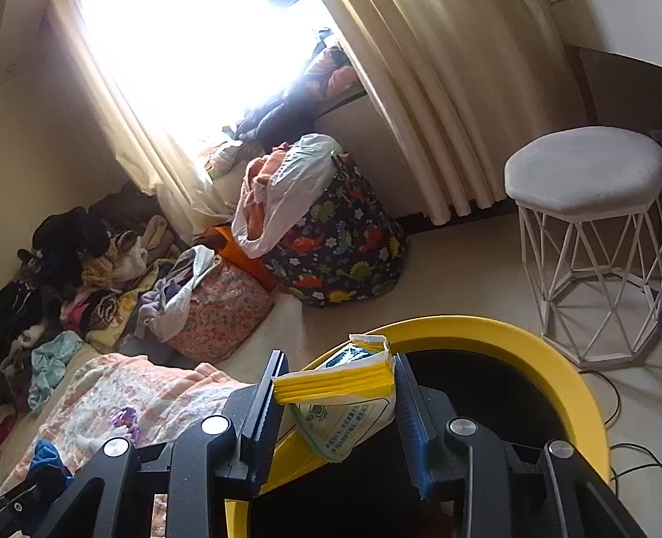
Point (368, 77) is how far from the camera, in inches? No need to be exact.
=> The camera is 38 in from point (368, 77).
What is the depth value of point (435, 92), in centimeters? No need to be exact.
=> About 93 cm from the camera.
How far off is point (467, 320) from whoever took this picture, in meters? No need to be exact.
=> 0.24 m from the camera.
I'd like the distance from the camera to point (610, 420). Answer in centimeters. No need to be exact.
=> It's 47 cm away.
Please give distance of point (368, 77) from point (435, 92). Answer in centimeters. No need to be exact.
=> Just about 22 cm.
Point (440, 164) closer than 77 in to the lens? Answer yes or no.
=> yes
